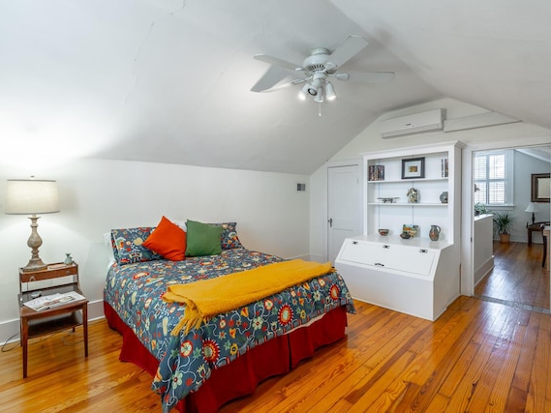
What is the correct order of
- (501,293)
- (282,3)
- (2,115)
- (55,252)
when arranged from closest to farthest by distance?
1. (282,3)
2. (2,115)
3. (55,252)
4. (501,293)

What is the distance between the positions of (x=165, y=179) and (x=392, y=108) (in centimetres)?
329

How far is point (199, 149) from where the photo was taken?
143 inches

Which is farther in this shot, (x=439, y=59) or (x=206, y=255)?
(x=206, y=255)

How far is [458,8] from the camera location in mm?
1296

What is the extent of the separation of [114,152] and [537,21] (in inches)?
136

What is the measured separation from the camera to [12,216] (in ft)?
8.84

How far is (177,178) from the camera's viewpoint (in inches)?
149

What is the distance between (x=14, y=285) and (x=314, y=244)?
4172 mm

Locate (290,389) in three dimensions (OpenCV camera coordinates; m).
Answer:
(0.10, 1.24, 1.96)

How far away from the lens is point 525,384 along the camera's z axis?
195cm

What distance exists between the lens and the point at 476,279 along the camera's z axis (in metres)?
4.09

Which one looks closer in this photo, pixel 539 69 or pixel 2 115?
pixel 539 69

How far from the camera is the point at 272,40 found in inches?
89.8

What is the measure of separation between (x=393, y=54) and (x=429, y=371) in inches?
102

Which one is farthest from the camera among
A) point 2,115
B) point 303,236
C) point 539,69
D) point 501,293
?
point 303,236

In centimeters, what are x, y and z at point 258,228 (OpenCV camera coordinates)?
(-27, 36, 466)

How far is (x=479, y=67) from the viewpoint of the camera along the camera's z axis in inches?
73.9

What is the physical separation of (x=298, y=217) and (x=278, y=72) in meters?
3.33

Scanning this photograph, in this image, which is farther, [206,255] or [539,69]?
[206,255]

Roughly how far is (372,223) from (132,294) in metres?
3.29

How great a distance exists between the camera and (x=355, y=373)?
2.12 metres

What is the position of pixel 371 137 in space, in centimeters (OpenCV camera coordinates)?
(150, -108, 452)
